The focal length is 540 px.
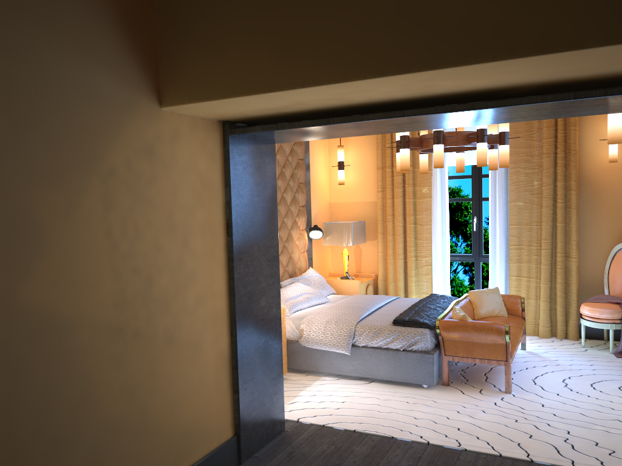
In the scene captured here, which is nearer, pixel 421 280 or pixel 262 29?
pixel 262 29

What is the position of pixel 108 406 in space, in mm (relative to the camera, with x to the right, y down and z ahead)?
(-955, 767, 2538)

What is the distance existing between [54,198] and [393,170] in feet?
17.4

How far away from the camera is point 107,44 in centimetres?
252

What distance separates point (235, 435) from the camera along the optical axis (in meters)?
3.46

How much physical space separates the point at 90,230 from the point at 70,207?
14 cm

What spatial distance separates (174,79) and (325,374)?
11.0 ft

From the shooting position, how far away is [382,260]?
7.24 metres

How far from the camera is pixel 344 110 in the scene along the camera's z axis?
3074 millimetres

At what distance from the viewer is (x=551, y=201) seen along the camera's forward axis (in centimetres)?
623

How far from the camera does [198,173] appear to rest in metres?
3.13

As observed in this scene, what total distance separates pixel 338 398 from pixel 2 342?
3.04 metres

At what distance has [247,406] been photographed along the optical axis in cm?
354

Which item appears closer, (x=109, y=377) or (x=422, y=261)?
(x=109, y=377)

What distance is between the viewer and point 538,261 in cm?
642

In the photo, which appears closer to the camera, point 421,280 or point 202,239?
point 202,239

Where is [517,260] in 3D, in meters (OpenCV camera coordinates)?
(2.50, 0.19, 6.51)

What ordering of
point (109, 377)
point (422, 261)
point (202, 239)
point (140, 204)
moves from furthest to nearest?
1. point (422, 261)
2. point (202, 239)
3. point (140, 204)
4. point (109, 377)

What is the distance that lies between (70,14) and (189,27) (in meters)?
0.59

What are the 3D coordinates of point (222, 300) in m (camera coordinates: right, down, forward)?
(-0.55, 0.35, 3.35)

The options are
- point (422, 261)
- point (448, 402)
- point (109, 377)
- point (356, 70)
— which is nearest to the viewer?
point (356, 70)

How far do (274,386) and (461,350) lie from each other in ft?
5.98

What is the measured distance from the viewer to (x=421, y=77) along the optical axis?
7.66 ft
